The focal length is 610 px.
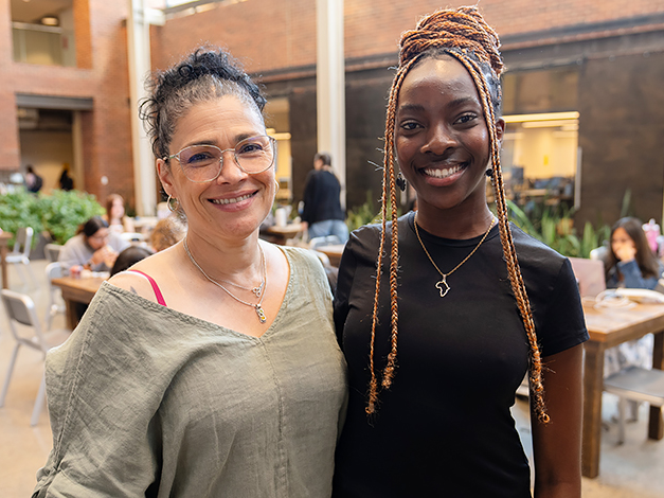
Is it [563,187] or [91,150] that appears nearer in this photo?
[563,187]

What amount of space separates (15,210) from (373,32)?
6740mm

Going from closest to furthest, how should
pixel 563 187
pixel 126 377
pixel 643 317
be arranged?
pixel 126 377, pixel 643 317, pixel 563 187

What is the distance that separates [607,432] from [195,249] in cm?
326

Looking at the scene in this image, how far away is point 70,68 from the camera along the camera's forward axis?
1366cm

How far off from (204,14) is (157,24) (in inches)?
76.6

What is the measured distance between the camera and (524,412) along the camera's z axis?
9.82 feet

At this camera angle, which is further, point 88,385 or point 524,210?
point 524,210

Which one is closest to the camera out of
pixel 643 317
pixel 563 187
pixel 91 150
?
pixel 643 317

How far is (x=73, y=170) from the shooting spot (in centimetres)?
1846

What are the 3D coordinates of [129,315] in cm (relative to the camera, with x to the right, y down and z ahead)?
(-37, 12, 112)

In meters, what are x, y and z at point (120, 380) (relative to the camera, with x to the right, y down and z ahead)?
(-0.38, 0.24, 1.09)

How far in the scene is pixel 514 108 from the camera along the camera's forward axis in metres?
8.49

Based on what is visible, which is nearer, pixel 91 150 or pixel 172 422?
pixel 172 422

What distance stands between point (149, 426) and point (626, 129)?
304 inches

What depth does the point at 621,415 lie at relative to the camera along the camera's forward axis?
11.4 ft

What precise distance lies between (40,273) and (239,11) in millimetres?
6063

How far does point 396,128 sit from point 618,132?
7.40 metres

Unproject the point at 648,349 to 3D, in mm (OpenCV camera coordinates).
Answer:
(1940, 613, 3716)

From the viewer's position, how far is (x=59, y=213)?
10.7 metres

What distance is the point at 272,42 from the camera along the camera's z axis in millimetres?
11327

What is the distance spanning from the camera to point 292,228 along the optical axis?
811cm

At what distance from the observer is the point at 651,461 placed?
3.30m
